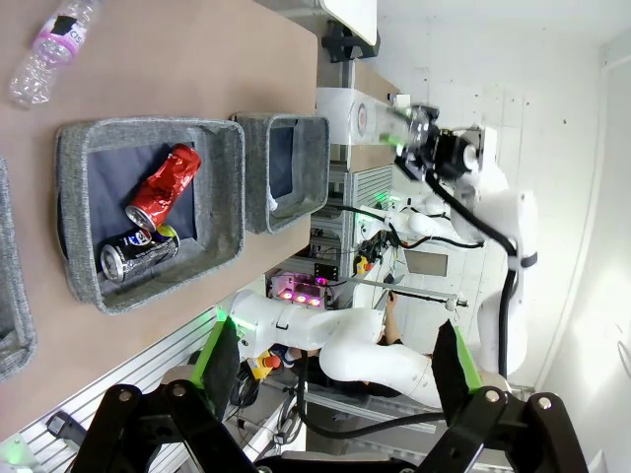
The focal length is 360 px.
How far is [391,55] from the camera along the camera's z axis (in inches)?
124.80

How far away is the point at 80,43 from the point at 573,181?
11.914ft

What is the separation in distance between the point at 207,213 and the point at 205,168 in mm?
75

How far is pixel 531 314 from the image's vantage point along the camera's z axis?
3.311m

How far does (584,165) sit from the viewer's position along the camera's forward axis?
264.4cm

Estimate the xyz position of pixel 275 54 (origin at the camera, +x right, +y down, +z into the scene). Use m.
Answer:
(-0.097, -0.409, 0.710)

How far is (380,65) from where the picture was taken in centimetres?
326.6

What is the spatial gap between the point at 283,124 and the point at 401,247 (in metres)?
2.083

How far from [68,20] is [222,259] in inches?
16.49

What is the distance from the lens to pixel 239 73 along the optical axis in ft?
2.004

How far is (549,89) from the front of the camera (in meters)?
2.584

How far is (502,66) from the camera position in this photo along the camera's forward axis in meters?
2.719

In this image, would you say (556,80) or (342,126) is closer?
(342,126)

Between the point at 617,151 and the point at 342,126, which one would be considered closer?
the point at 342,126

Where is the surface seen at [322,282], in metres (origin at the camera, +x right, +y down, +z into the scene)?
(0.024, 0.295, 2.561)

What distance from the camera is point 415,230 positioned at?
1.780 meters

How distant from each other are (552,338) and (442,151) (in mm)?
3759

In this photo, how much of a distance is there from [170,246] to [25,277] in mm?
207

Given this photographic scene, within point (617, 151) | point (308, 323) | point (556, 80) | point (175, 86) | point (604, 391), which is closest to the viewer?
point (175, 86)

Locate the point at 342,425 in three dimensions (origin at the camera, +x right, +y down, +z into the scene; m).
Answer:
(0.200, 1.598, 2.832)

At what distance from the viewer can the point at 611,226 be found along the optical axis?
7.582 feet

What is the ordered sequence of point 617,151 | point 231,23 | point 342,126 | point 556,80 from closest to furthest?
1. point 231,23
2. point 342,126
3. point 617,151
4. point 556,80

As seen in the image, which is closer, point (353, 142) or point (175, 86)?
point (175, 86)
